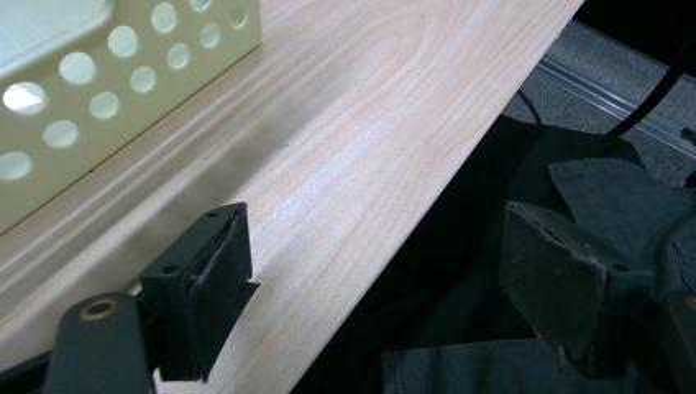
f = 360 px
[request] Out of the surface at (x=368, y=366) and the surface at (x=455, y=215), which one is the farther away?
Options: the surface at (x=455, y=215) | the surface at (x=368, y=366)
[reply] the surface at (x=455, y=215)
[request] Under 0.2 m from the camera, the surface at (x=560, y=278)?
Options: Yes | No
[reply] Yes
[request] If you measured straight from the surface at (x=406, y=96) to the surface at (x=532, y=156) with a ruler, what would you get?
Options: 0.167 m | 0.079 m
[reply] 0.167 m
[request] How much farther than the surface at (x=150, y=209) is the surface at (x=532, y=156) from the camera?
Options: 0.154 m | 0.089 m
[reply] 0.154 m
[request] Identify the one closer to the camera: the surface at (x=406, y=96) or the surface at (x=122, y=230).
Options: the surface at (x=122, y=230) | the surface at (x=406, y=96)
[reply] the surface at (x=122, y=230)
[request] How far are the surface at (x=150, y=209) and the surface at (x=455, y=215) from each other?
Options: 0.088 m | 0.206 m | 0.135 m | 0.058 m
[reply] 0.206 m
[request] Not the pixel distance, the real one: how far is the surface at (x=122, y=230) from the surface at (x=368, y=366)?
Options: 0.328 m | 0.216 m | 0.094 m | 0.142 m
[reply] 0.142 m
